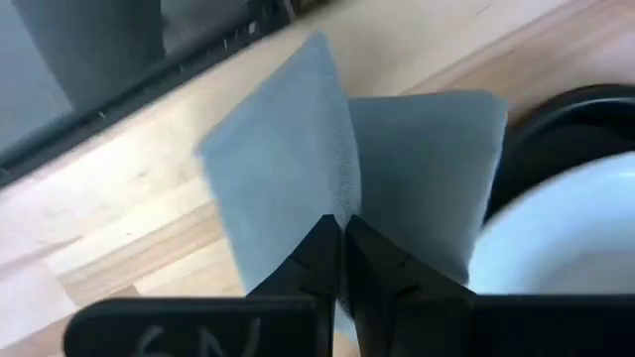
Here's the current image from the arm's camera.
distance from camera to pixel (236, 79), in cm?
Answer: Around 21 cm.
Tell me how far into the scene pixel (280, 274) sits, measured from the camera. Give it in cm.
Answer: It's roughly 7 cm from the lens.
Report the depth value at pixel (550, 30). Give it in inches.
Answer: Approximately 8 in.
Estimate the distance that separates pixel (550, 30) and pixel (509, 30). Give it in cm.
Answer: It comes to 2 cm.
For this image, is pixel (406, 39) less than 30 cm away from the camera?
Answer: yes
